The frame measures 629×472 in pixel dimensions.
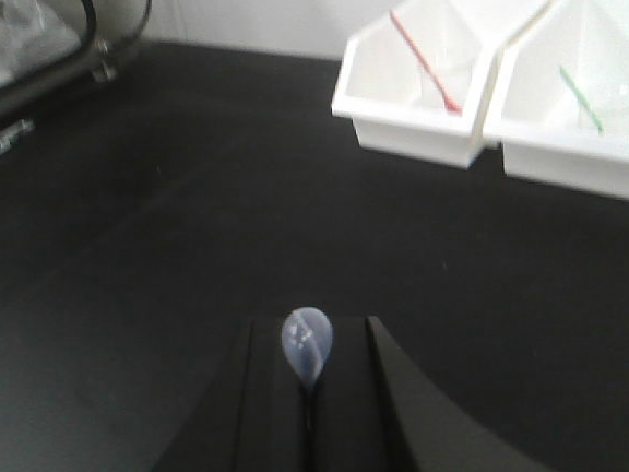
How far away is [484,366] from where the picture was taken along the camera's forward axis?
34.6 cm

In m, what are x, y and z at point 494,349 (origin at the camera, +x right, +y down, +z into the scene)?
(0.117, 0.073, 0.356)

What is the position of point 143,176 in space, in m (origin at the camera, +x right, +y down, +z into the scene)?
(-0.197, -0.069, 0.618)

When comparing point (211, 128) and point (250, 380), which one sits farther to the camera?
point (211, 128)

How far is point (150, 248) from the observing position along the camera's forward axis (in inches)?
19.94

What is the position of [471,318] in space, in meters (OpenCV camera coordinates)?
(0.109, 0.057, 0.378)

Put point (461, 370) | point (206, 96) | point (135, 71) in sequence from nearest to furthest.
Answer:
point (461, 370)
point (206, 96)
point (135, 71)

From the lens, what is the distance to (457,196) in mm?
488

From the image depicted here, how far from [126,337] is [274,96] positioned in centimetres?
42.3

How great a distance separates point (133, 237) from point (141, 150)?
7.38 inches

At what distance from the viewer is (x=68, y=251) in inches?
20.48

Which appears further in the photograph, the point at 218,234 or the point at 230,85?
the point at 230,85

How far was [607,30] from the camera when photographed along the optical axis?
0.548 m

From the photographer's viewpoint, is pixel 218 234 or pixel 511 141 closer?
pixel 511 141

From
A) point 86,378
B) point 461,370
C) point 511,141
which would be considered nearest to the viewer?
point 461,370

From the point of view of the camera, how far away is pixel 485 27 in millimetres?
623

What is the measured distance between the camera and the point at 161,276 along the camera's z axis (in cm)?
47.0

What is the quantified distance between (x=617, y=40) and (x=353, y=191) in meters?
0.314

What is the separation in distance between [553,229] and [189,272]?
303 mm

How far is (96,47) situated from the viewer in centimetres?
87.4

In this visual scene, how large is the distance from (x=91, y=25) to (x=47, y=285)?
540 mm

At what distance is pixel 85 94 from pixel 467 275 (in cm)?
71.3

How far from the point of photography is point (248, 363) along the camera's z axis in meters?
0.099
